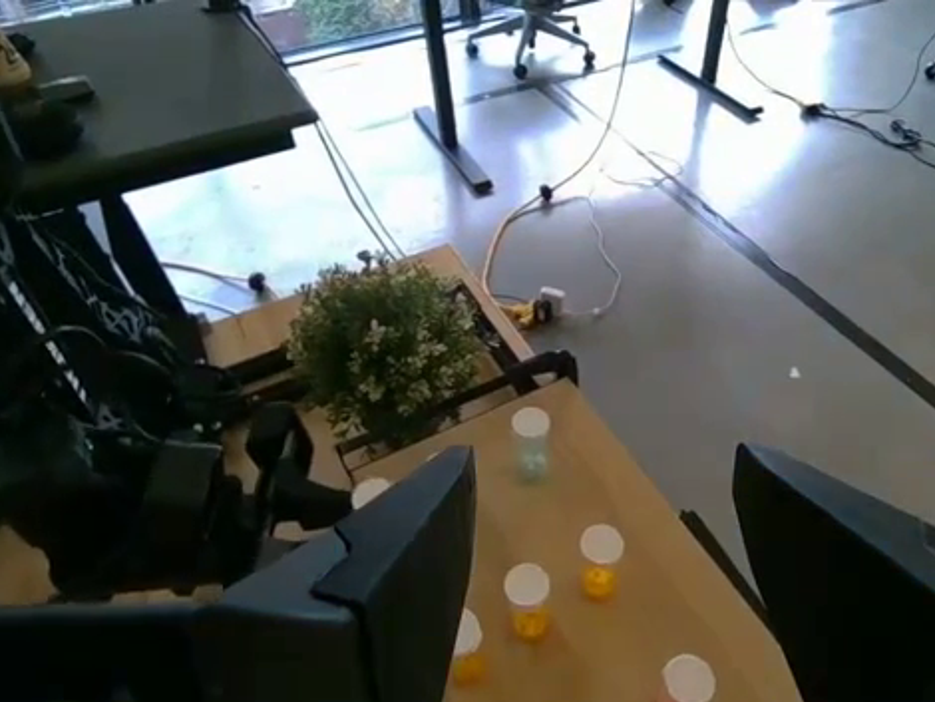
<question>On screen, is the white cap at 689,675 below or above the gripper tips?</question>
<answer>Below.</answer>
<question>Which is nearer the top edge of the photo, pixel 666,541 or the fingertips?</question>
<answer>The fingertips.</answer>
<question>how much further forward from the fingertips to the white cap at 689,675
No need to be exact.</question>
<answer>About 16 cm.</answer>
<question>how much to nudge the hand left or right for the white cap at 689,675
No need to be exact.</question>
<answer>Right 6 cm.</answer>
